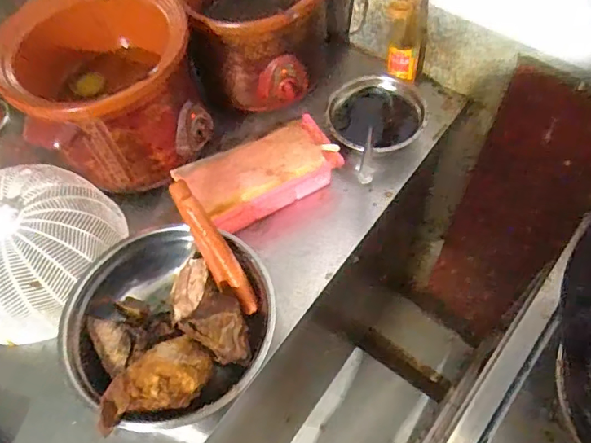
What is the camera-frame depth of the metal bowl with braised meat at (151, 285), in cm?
59.7
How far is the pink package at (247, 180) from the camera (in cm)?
71.1
